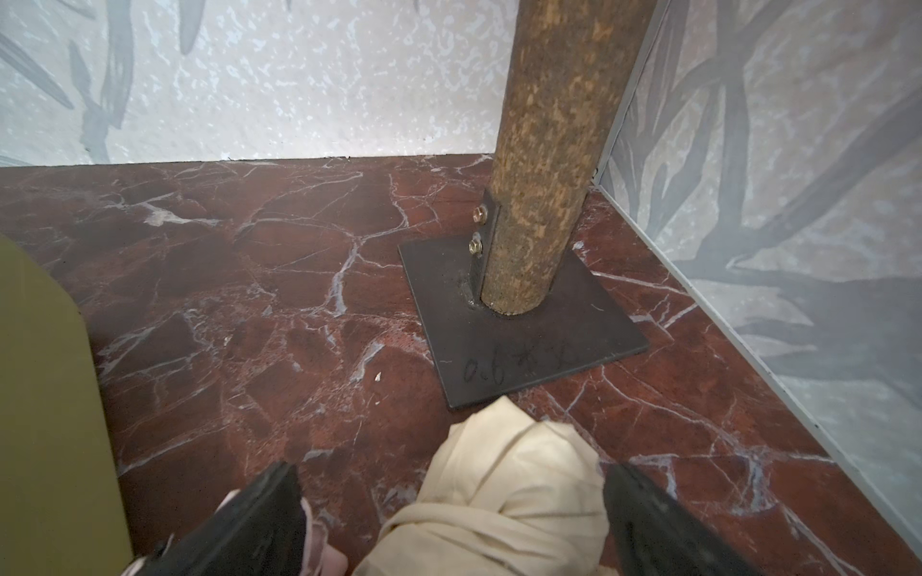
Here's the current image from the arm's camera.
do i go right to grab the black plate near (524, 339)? Yep
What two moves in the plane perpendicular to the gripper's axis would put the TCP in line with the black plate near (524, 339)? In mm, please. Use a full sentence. The in-plane displacement from the gripper axis to the black plate near (524, 339) amounts to 48 millimeters to the right and 37 millimeters down.
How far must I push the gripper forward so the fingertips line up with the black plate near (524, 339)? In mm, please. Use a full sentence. The gripper's remaining advance to be level with the black plate near (524, 339) is 119 millimeters.
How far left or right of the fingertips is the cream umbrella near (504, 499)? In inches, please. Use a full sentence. The lateral move that lines the hand up with the cream umbrella near (504, 499) is 0.7 inches to the right.
